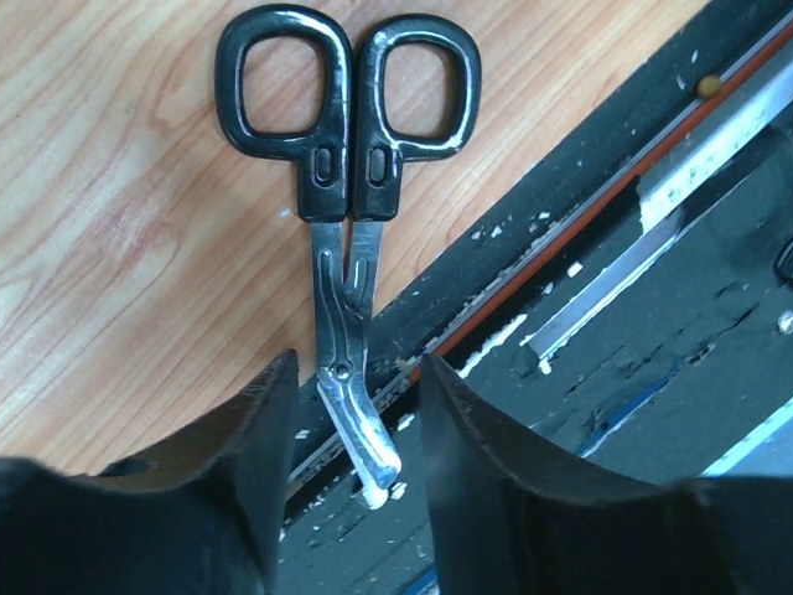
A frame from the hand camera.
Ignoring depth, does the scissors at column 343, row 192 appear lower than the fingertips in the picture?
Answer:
No.
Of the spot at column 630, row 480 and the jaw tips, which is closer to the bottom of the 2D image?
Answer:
The spot at column 630, row 480 is closer to the bottom edge than the jaw tips.
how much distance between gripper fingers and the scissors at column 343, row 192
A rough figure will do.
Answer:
Distance is 5 centimeters.
